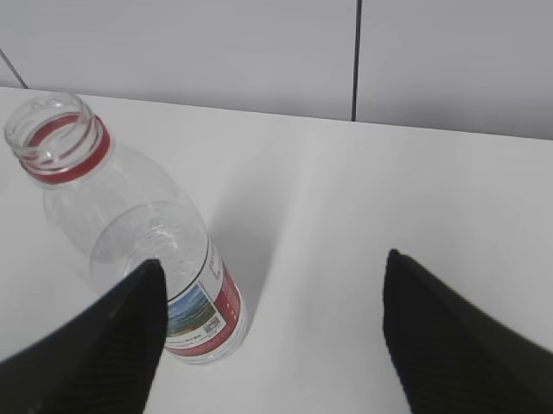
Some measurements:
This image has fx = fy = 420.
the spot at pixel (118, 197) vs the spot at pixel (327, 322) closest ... the spot at pixel (118, 197)
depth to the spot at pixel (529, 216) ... 14 inches
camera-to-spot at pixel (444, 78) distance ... 15 inches
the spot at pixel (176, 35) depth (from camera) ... 17 inches
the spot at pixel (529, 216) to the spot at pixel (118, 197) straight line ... 13 inches
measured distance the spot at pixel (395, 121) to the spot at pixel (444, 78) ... 3 inches
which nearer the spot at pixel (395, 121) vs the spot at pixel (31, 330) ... the spot at pixel (31, 330)
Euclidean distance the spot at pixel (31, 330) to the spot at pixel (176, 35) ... 12 inches
